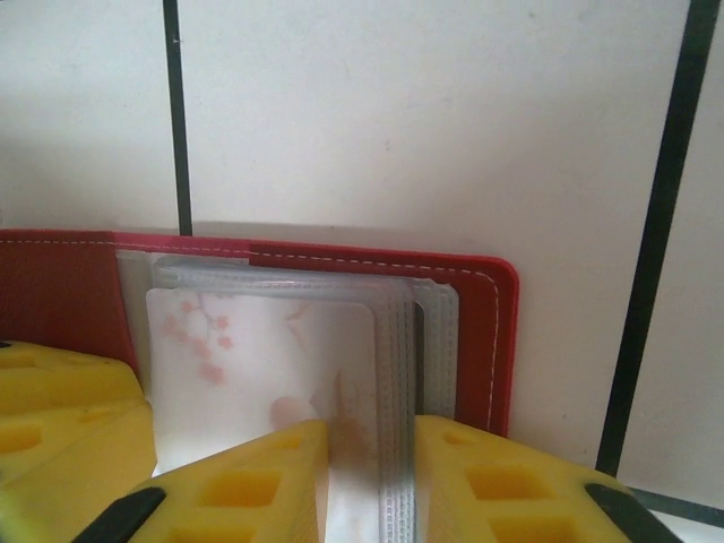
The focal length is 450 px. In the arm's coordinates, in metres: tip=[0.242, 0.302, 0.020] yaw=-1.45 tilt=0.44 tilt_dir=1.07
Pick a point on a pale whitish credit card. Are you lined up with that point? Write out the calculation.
Pale whitish credit card: pixel (261, 362)
Where the gripper would land: (371, 441)
Gap right in the image ≈ -0.023 m
Gap up in the image ≈ 0.017 m
Image right, in the arm's axes = (cos(yaw), sin(yaw)) = (cos(-1.45), sin(-1.45)) = (0.121, -0.993)
Image up, in the arm's axes = (-sin(yaw), cos(yaw)) = (0.993, 0.121)
Move = gap right × image right + gap up × image up = -0.023 × (0.121, -0.993) + 0.017 × (0.993, 0.121) = (0.014, 0.025) m
New position = tip + move = (0.242, 0.302) + (0.014, 0.025) = (0.256, 0.327) m
Distance to move = √(0.014² + 0.025²) = 0.029 m
Lined up (within 0.02 m)? 0.029 ≥ 0.02, so no
